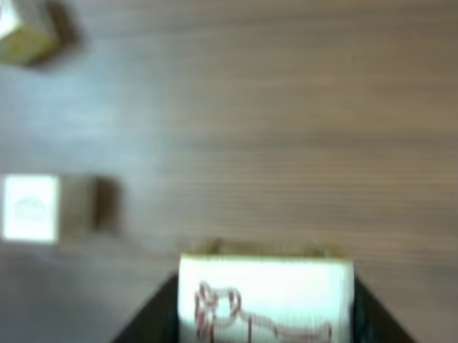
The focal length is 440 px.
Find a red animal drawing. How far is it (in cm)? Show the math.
Position in the image: (230, 324)
Opposite edges: (196, 329), (331, 329)
Apparent span = 331 − 196 = 135 px
Real span ≈ 2.3 cm
Distance from the camera = focal length × real span ÷ apparent span = 440 × 2.3 ÷ 135 = 7.5 cm
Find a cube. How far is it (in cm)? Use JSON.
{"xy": [0, 20], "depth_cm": 20.7}
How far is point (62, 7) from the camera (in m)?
0.236
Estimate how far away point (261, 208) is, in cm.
20.5
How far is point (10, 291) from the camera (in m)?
0.230
